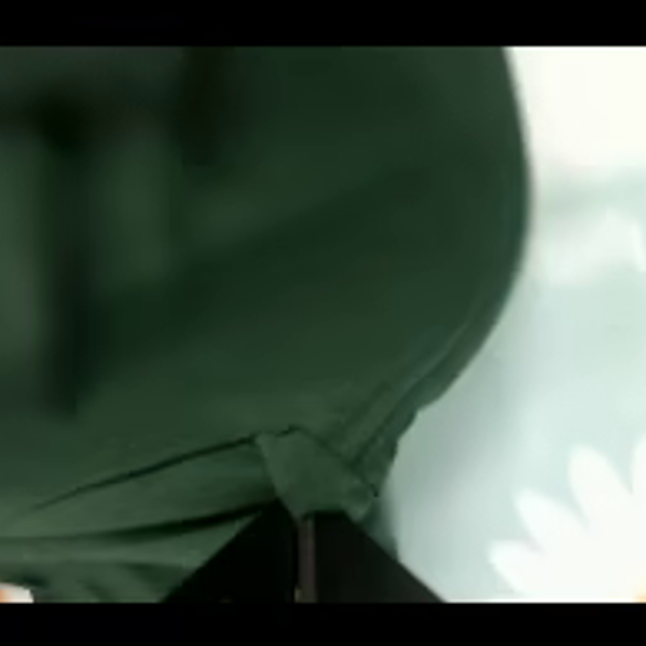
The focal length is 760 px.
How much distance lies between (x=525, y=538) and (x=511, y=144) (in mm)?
123

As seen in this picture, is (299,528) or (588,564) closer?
(299,528)

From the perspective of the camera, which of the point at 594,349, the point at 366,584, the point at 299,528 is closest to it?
the point at 366,584

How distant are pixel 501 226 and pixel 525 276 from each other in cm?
1.6

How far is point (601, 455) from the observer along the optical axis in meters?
0.228

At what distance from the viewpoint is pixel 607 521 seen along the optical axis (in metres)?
0.232

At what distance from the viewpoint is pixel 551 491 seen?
237 mm

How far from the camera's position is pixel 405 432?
0.823 ft

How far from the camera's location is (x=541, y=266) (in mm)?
220

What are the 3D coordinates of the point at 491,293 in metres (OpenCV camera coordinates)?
(0.050, -0.009, 0.228)

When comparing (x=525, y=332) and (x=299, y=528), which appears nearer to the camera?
(x=299, y=528)

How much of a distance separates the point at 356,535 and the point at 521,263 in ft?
0.330

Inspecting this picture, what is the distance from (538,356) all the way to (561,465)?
3.6 cm

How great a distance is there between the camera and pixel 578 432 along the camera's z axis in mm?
229

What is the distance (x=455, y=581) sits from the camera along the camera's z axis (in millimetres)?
258

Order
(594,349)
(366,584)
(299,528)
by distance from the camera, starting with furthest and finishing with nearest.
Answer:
(594,349) > (299,528) > (366,584)

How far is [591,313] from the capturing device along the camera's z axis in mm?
218

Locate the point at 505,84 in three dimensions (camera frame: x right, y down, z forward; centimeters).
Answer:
(4.9, -6.4, 21.0)

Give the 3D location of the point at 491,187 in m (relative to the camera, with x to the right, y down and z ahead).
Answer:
(0.048, -0.038, 0.220)

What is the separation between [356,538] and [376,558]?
0.037 feet

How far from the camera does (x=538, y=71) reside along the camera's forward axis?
0.673 feet

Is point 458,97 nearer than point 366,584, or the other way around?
point 366,584

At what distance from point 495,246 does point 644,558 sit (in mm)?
105
